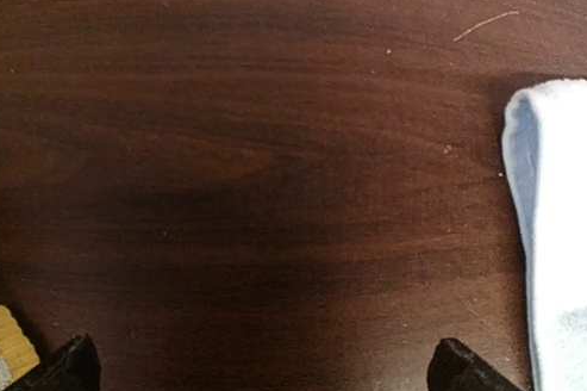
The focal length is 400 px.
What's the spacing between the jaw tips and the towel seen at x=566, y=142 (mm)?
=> approx. 163 mm
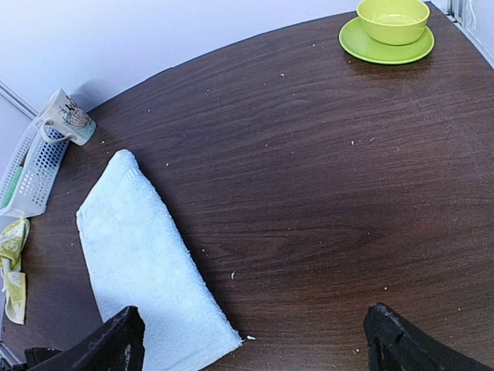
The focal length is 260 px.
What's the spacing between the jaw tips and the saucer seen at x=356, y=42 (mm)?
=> approx. 405 mm
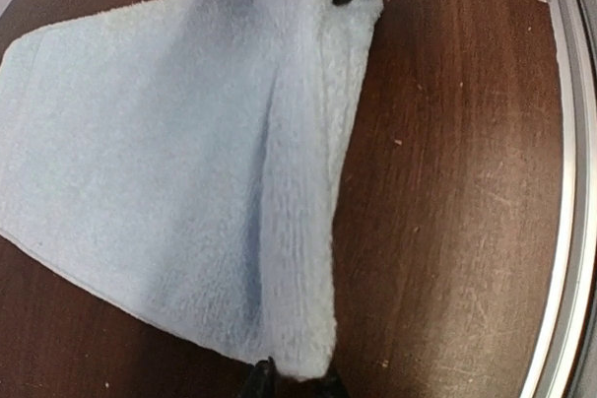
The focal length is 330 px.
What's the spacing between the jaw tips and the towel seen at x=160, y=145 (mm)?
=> approx. 116 mm
